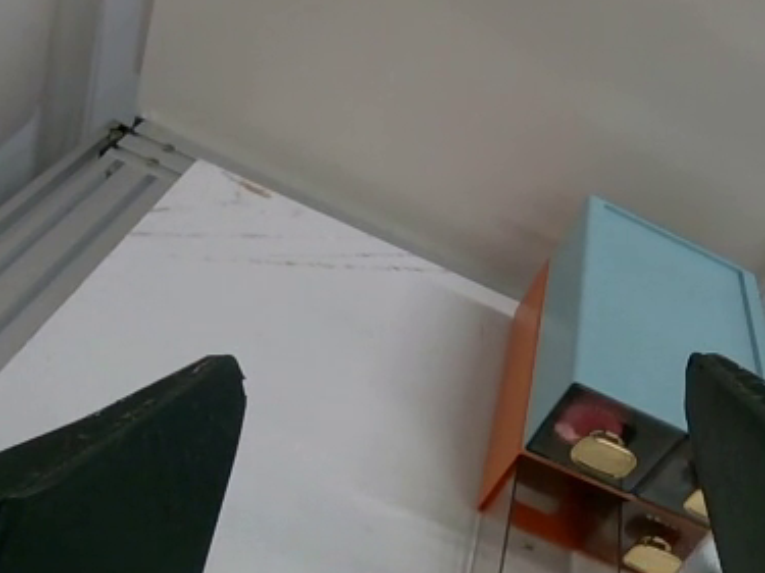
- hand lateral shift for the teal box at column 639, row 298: Right by 11.5 cm.
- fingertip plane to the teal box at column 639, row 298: 27.3 cm.
